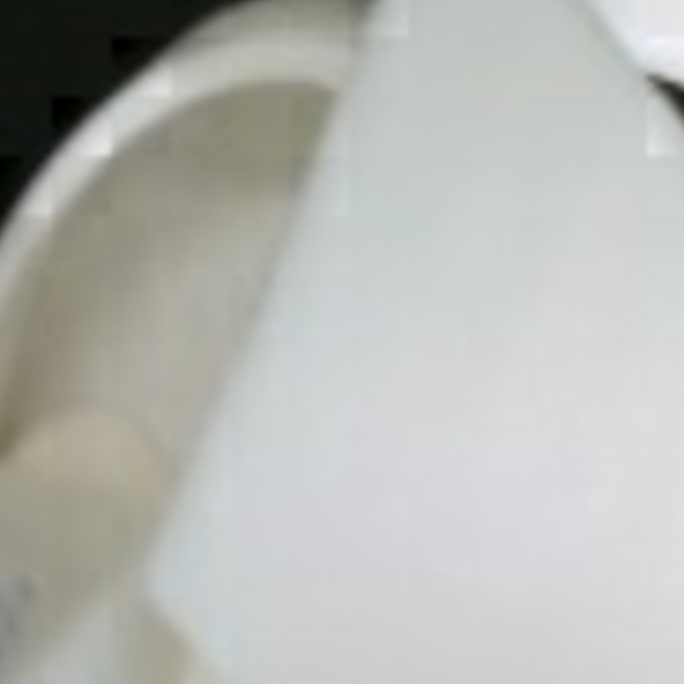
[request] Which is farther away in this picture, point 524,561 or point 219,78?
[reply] Point 219,78.
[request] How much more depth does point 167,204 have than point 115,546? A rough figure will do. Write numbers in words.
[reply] One inch.
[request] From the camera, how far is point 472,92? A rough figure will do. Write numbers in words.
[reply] Three inches.
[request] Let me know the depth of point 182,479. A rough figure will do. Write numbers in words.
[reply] Three inches.
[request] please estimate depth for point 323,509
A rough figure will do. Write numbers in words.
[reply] Three inches.
